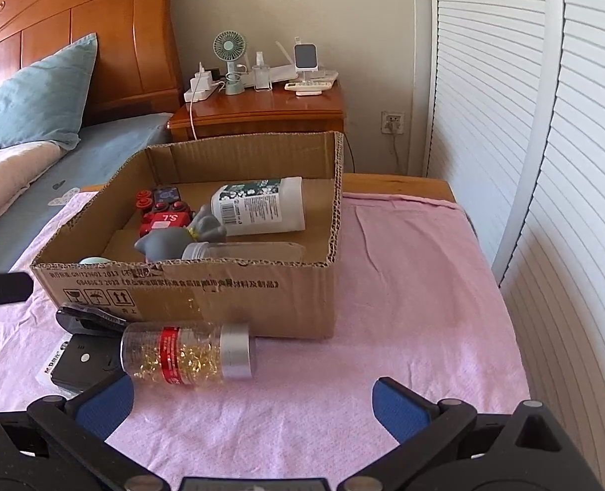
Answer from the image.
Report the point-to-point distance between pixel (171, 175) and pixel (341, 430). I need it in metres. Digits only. 0.384
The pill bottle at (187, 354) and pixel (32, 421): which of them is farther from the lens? pill bottle at (187, 354)
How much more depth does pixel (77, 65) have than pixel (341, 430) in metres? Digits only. 0.703
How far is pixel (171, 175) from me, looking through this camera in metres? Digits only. 0.468
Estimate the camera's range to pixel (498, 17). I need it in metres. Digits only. 0.593
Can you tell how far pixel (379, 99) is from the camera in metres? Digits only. 1.265
